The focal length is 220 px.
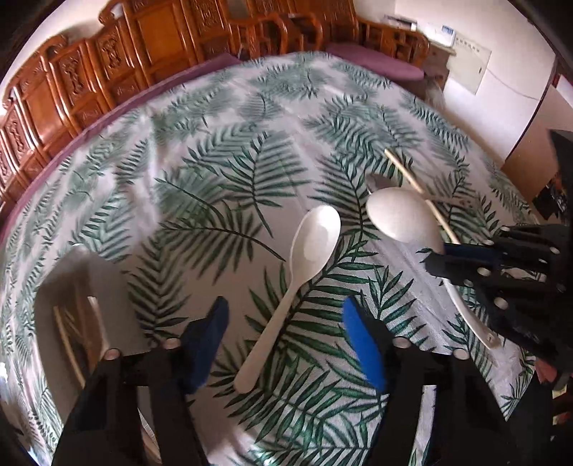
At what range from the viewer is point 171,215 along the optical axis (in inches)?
7.92

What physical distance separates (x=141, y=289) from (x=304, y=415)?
0.564ft

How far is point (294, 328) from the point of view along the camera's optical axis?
15.2 centimetres

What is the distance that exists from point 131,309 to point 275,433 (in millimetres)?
156

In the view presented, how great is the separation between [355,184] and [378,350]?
0.175 m

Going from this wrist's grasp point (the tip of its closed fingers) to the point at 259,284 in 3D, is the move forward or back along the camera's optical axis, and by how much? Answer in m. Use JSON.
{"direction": "forward", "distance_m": 0.037}

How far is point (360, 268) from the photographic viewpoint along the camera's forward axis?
0.170 metres

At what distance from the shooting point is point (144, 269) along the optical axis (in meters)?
0.176

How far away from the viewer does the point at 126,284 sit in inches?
6.65

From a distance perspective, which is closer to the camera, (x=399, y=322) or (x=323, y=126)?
(x=399, y=322)

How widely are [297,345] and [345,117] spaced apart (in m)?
0.291

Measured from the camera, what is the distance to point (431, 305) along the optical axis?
15.3 cm

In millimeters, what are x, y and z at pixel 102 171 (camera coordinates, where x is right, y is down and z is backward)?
(-296, -117, -250)

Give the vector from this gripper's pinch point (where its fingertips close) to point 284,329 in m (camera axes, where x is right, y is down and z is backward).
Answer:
(-0.001, 0.028, -0.022)

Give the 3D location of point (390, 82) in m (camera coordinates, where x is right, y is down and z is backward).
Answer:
(0.234, -0.360, -0.353)

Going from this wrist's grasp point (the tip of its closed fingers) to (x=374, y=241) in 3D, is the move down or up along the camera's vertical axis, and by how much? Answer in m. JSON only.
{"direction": "up", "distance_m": 0.037}

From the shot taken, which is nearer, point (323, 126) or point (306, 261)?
point (306, 261)

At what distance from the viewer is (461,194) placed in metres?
0.207

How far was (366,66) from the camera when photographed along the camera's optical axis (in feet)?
2.009

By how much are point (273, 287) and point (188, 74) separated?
3.290ft

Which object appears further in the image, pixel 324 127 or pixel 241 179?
pixel 324 127

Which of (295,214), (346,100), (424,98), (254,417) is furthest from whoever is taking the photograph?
(424,98)

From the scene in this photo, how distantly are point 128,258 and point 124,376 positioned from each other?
0.169 m

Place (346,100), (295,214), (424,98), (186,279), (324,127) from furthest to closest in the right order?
(424,98)
(346,100)
(324,127)
(295,214)
(186,279)

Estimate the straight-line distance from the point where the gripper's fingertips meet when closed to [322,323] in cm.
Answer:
4.2

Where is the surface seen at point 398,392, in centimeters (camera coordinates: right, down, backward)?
(3.4, 4.5, -4.9)

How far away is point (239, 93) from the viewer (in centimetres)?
31.6
